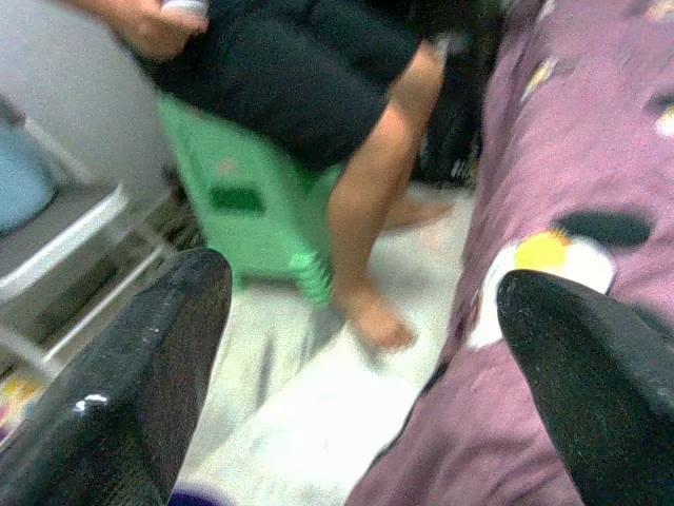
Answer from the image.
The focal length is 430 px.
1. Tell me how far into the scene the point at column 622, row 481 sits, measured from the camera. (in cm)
6.4 cm.
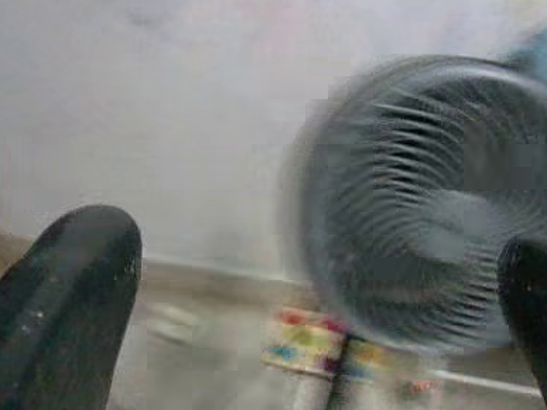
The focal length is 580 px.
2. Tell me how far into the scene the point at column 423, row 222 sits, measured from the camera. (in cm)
47.5 cm.
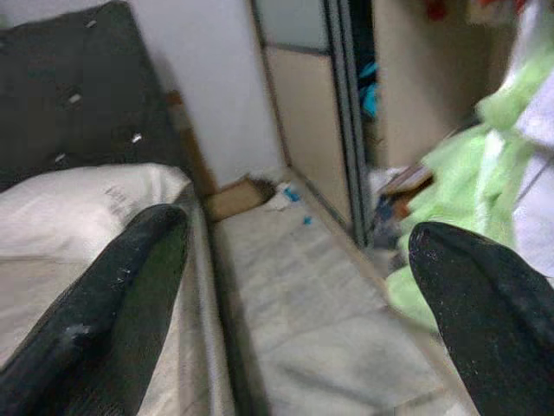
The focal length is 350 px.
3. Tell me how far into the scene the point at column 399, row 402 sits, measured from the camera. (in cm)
82.7 cm.
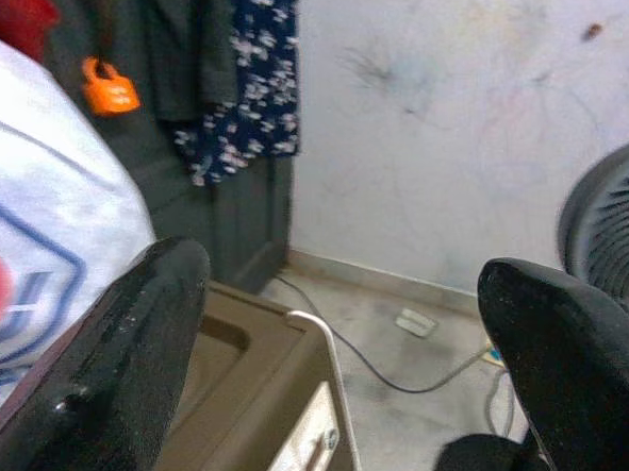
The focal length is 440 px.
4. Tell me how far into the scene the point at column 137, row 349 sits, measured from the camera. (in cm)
6.4 cm.
